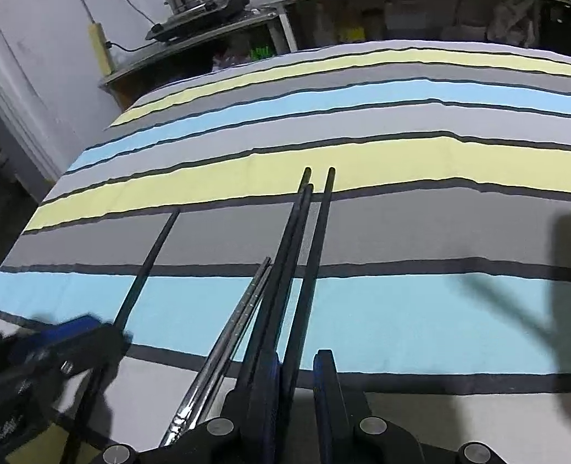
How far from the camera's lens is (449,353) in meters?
0.11

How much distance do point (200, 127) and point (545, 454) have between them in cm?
34.4

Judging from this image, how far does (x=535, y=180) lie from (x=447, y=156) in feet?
0.18

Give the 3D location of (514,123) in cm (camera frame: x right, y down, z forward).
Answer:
(16.0, -8.3, 19.3)

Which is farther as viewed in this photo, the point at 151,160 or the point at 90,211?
the point at 151,160

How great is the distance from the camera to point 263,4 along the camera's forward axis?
35.10 inches

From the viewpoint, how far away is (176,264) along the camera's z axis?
187 mm

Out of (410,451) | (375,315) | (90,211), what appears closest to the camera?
(410,451)

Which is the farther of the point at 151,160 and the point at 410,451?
the point at 151,160

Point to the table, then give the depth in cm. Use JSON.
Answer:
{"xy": [405, 127], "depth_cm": 21.5}

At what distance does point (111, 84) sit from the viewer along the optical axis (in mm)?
1136

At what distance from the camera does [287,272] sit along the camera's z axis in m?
0.16

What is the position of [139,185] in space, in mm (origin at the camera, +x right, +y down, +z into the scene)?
(-124, -42, 270)

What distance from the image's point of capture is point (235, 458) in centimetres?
6.6

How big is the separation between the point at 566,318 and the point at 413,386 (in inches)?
2.89

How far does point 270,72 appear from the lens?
377mm

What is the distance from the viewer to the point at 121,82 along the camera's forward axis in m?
1.17

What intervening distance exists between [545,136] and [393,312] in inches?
6.98
